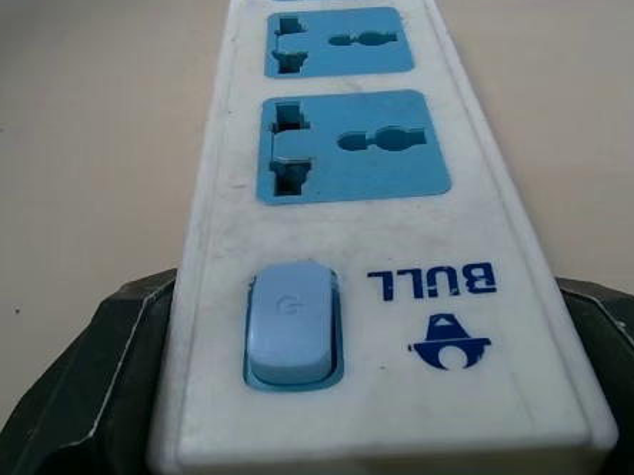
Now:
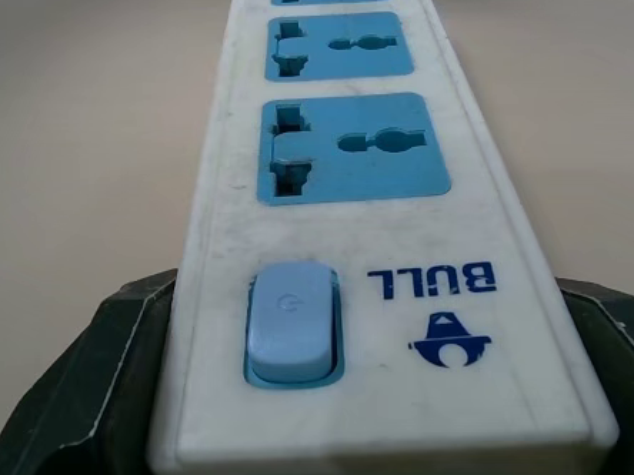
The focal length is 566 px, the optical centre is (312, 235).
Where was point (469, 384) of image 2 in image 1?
[468, 386]
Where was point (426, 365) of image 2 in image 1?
[425, 368]
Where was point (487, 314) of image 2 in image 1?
[487, 316]
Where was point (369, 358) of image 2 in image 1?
[366, 355]
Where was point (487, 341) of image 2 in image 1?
[487, 343]
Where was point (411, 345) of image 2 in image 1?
[411, 347]
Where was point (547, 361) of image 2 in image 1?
[545, 369]
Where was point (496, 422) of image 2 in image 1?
[488, 427]
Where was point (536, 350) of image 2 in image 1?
[535, 357]
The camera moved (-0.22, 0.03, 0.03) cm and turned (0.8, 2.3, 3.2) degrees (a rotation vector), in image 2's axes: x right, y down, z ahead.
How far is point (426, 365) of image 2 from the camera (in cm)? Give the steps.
Same point in image 1: (425, 368)
Lens distortion: small
Without the rotation = (425, 368) rotated by (-0.8, -2.3, -3.2) degrees = (409, 369)
Shift in x = 409 - 426 = -17 px
Pixels from centre = 409 - 312 = 97 px
Depth = (focal length × move right - pixels from centre × move ahead) / shift = (566 × (-0.22) - 97 × 0.03) / (-17) = (-124.52 - 2.91) / (-17) = -127.43 / (-17) = 7.5 cm
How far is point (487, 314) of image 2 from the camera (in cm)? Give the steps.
Same point in image 1: (487, 316)
Lens distortion: small
Without the rotation = (487, 316) rotated by (-0.8, -2.3, -3.2) degrees = (467, 314)
Shift in x = 467 - 487 = -20 px
Pixels from centre = 467 - 312 = 155 px
Depth = (focal length × move right - pixels from centre × move ahead) / shift = (566 × (-0.22) - 155 × 0.03) / (-20) = (-124.52 - 4.65) / (-20) = -129.17 / (-20) = 6.5 cm
